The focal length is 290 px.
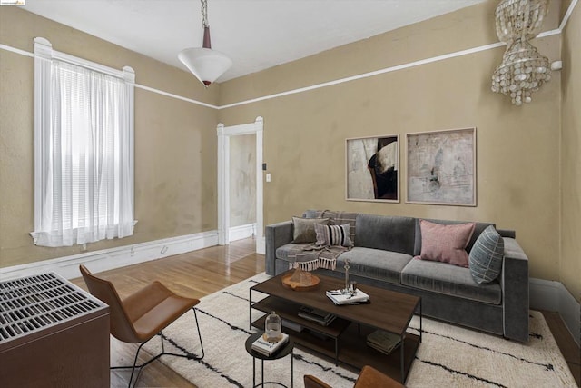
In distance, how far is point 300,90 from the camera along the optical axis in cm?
458

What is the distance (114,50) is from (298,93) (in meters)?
2.75

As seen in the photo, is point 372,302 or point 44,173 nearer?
point 372,302

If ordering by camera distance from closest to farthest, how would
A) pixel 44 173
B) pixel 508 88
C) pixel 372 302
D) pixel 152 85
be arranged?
pixel 372 302
pixel 508 88
pixel 44 173
pixel 152 85

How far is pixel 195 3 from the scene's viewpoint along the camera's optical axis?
3.17m

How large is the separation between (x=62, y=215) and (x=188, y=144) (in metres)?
2.22

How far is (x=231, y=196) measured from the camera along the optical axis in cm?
609

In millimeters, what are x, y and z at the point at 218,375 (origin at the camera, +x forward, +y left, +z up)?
(1923, 486, -1224)

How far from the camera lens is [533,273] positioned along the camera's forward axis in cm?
298

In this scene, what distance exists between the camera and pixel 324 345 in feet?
6.97

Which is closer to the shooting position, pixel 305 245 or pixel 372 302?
pixel 372 302

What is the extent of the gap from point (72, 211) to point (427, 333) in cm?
431

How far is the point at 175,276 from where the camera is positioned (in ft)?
12.7

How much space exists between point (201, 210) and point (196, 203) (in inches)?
6.9

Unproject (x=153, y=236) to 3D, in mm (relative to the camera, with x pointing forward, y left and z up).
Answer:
(4684, 2243, -700)

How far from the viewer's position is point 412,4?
127 inches

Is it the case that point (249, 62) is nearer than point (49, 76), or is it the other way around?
point (49, 76)

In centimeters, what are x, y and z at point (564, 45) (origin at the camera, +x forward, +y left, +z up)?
(272, -261, 141)

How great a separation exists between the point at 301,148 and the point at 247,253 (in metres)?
2.08

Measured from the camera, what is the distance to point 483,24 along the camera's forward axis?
3.17 m

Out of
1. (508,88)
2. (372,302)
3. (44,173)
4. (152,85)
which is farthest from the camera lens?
(152,85)

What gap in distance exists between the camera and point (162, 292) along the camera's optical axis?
2.31 m

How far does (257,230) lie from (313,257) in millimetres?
1964
